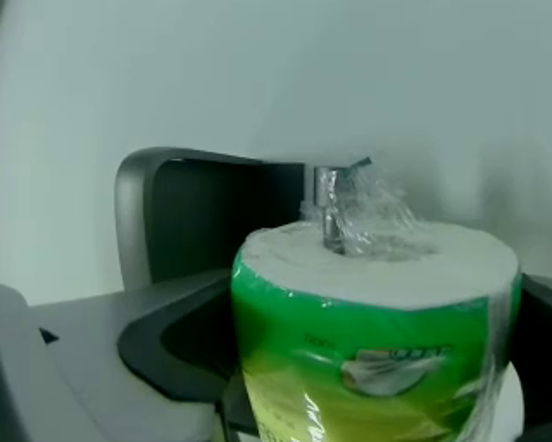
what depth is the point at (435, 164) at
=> 13.1 centimetres
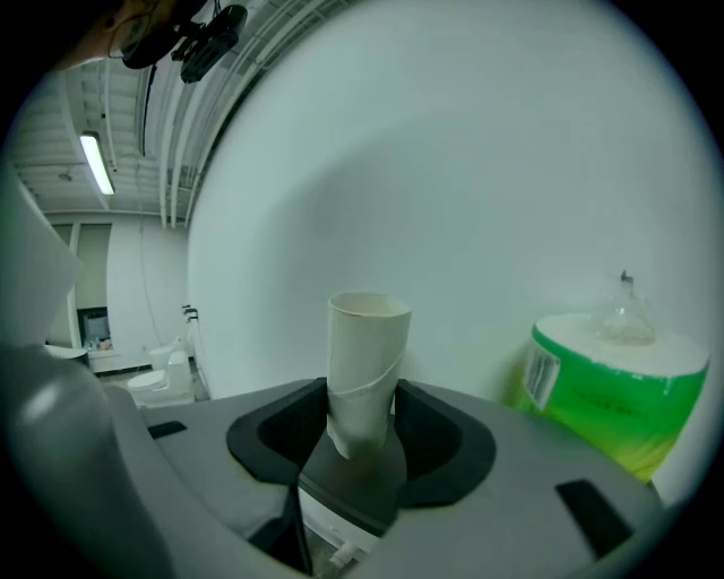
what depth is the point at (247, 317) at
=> 32.7 centimetres
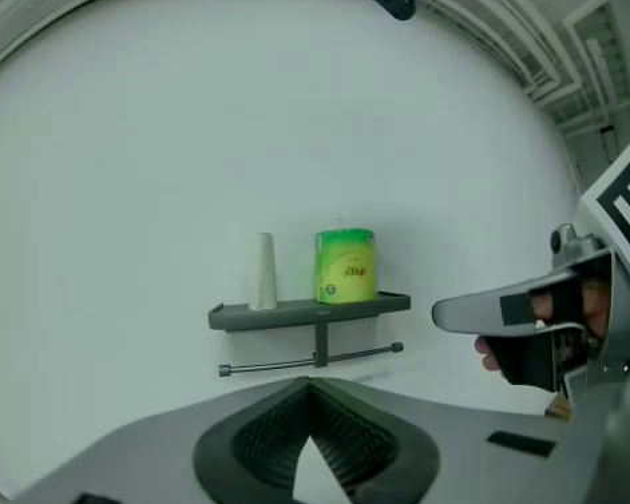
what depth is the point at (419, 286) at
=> 39.8 centimetres
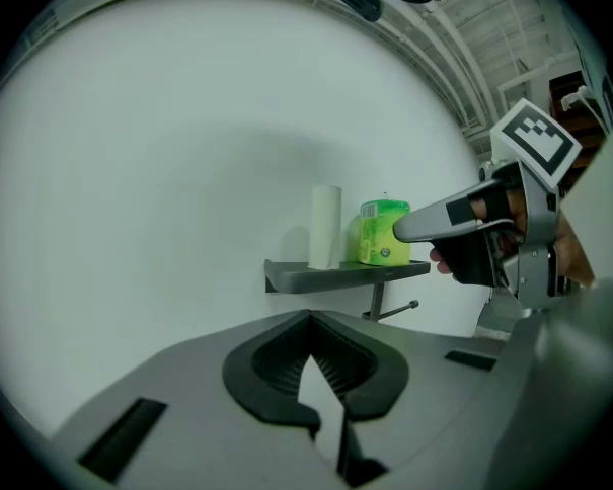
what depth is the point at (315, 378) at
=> 25.4 centimetres
